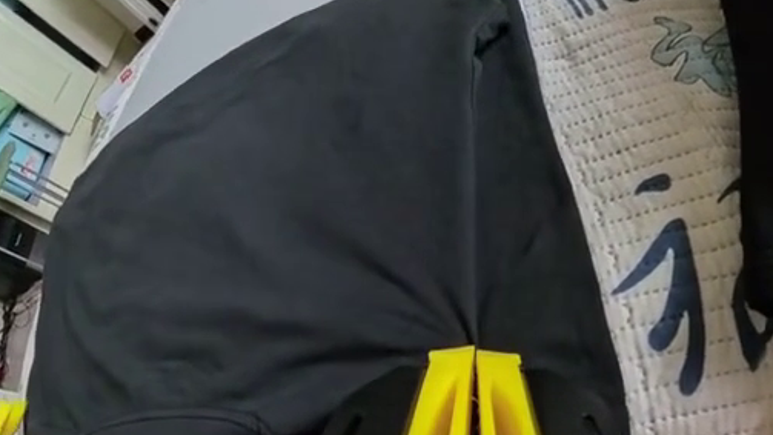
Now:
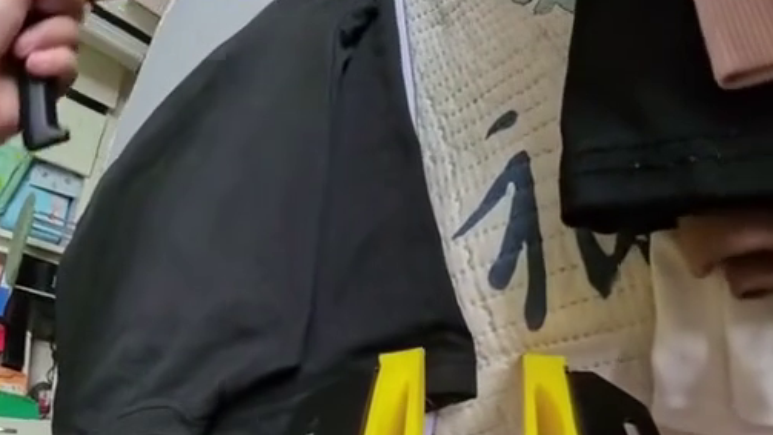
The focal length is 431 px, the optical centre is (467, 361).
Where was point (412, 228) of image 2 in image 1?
[571, 272]
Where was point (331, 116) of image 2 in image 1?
[472, 130]
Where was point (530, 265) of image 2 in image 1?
[691, 332]
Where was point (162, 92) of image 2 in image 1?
[205, 57]
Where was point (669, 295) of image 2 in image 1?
out of view
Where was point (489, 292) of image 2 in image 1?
[647, 352]
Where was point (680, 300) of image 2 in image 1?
out of view
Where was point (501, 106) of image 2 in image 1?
[651, 166]
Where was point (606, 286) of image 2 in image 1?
[755, 361]
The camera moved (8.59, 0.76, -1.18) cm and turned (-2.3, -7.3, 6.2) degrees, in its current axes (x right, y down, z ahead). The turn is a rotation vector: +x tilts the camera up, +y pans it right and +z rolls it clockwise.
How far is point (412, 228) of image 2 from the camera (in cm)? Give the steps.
Match in image 1: (571, 272)
Lens distortion: small
Without the rotation = (571, 272) rotated by (2.3, 7.3, -6.2) degrees = (621, 236)
Parallax in x = 621 − 412 = 209 px
Pixels from centre = 621 − 467 = 154 px
Depth = (focal length × move right − pixels from centre × move ahead) / parallax = (431 × 8.59 − 154 × (-1.18)) / 209 = (3702.29 − (-181.72)) / 209 = 3884.01 / 209 = 18.6 cm
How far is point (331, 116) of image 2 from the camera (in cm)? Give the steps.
Match in image 1: (472, 130)
Lens distortion: too large to triangulate
Depth by eye ≈ 20.0 cm
